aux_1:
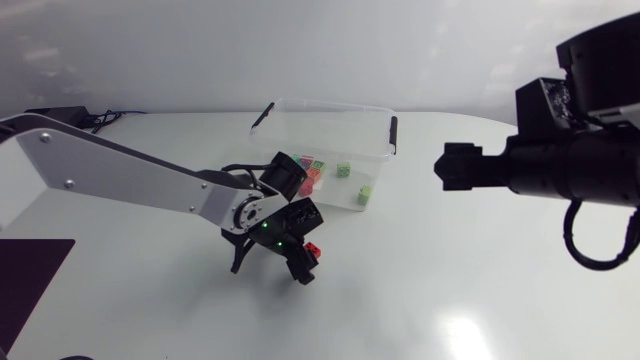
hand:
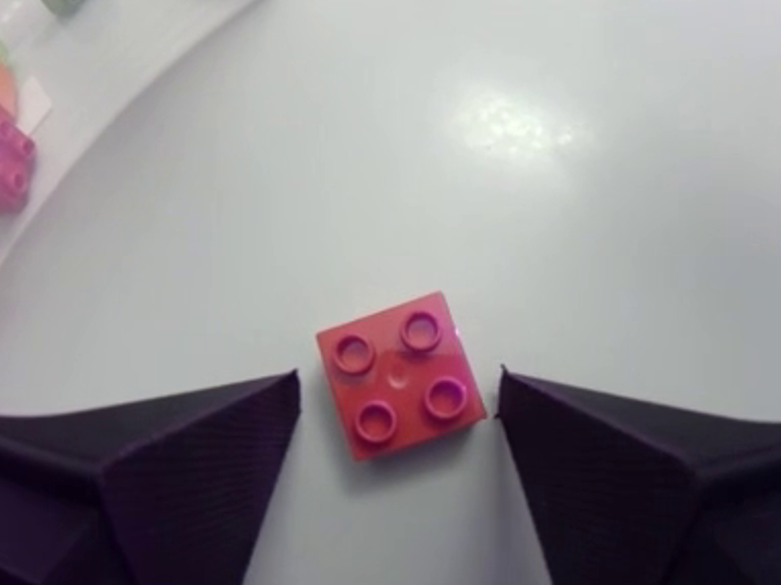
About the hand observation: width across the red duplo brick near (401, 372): 32 mm
